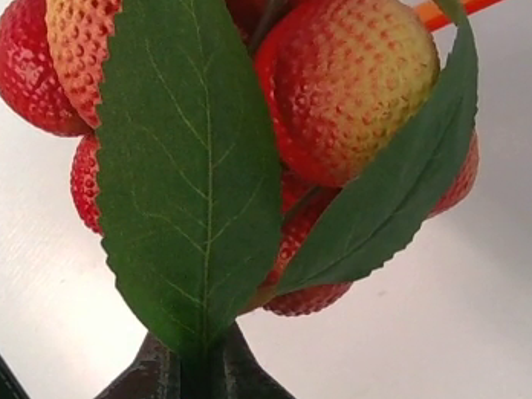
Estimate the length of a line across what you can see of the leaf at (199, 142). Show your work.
Real size ≈ 3.1 cm
Endpoints: (101, 142), (272, 142)
Apparent size = 272 - 101 = 171 px
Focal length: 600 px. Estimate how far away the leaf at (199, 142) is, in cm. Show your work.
Distance = focal length × real size / apparent size = 600 × 3.1 / 171 = 10.9 cm
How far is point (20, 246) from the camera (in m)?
0.368
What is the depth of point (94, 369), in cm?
33.3
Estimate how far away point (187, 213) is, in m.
0.108
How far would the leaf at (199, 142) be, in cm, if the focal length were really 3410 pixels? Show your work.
Distance = focal length × real size / apparent size = 3410 × 3.1 / 171 = 61.8 cm
